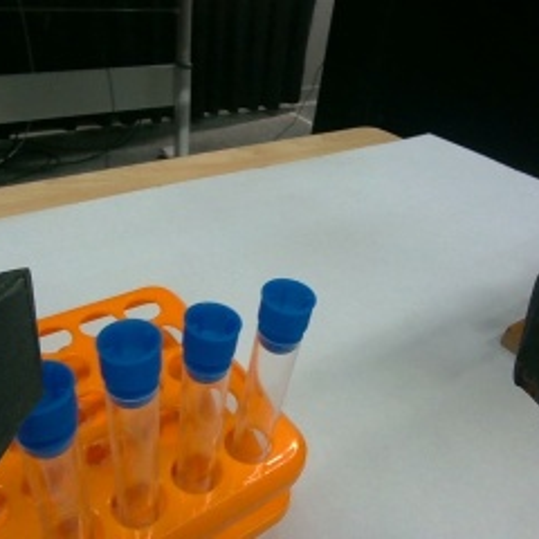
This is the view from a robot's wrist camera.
**Question:** depth from camera for the blue-capped tube at pixel (288, 299)
[inches]
**Answer:** 5.7 in.

**Question:** depth from camera for the blue screw cap at pixel (131, 337)
[inches]
**Answer:** 4.9 in.

**Question:** Teleop here, how wide is the blue screw cap at pixel (131, 337) so I can set the jaws? [inches]
**Answer:** 0.6 in.

